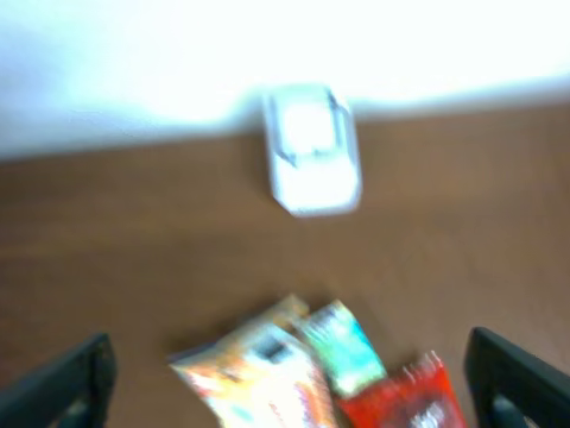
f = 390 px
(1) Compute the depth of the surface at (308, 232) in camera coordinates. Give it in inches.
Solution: Around 18.7 inches
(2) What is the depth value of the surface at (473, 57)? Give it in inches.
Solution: Around 19.8 inches
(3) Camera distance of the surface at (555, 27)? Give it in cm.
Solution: Around 47.4 centimetres
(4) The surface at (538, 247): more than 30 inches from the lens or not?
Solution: Nope
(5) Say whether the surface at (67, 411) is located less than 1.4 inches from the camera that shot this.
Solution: Nope
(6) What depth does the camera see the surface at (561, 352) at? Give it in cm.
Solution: Around 40.6 centimetres
